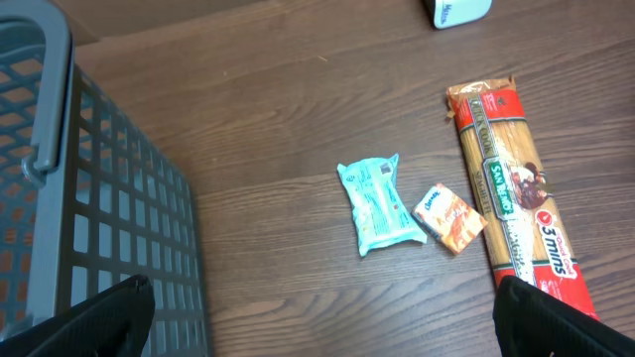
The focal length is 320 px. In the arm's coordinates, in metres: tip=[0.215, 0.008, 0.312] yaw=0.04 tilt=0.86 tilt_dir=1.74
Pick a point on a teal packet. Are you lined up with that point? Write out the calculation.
Teal packet: at (387, 227)
Where the gripper would land if lowered straight down: (355, 307)
Gap right in the image ≈ 0.043 m
Gap up in the image ≈ 0.090 m
Image right, in the arm's axes = (cos(yaw), sin(yaw)) = (cos(0.04), sin(0.04)) = (0.999, 0.040)
Image up, in the arm's axes = (-sin(yaw), cos(yaw)) = (-0.040, 0.999)
Move = gap right × image right + gap up × image up = 0.043 × (0.999, 0.040) + 0.090 × (-0.040, 0.999) = (0.039, 0.092) m
Goal = tip + move = (0.215, 0.008) + (0.039, 0.092) = (0.254, 0.100) m
Distance to move = √(0.039² + 0.092²) = 0.100 m
Lined up (within 0.02 m)? 0.100 ≥ 0.02, so no
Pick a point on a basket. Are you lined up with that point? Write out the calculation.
Basket: at (97, 209)
Where the gripper would land if lowered straight down: (355, 307)
Gap right in the image ≈ -0.181 m
Gap up in the image ≈ 0.063 m
Image right, in the arm's axes = (cos(yaw), sin(yaw)) = (cos(0.04), sin(0.04)) = (0.999, 0.040)
Image up, in the arm's axes = (-sin(yaw), cos(yaw)) = (-0.040, 0.999)
Move = gap right × image right + gap up × image up = -0.181 × (0.999, 0.040) + 0.063 × (-0.040, 0.999) = (-0.183, 0.056) m
Goal = tip + move = (0.215, 0.008) + (-0.183, 0.056) = (0.032, 0.064) m
Distance to move = √((-0.183)² + 0.056²) = 0.191 m
Lined up (within 0.02 m)? 0.191 ≥ 0.02, so no
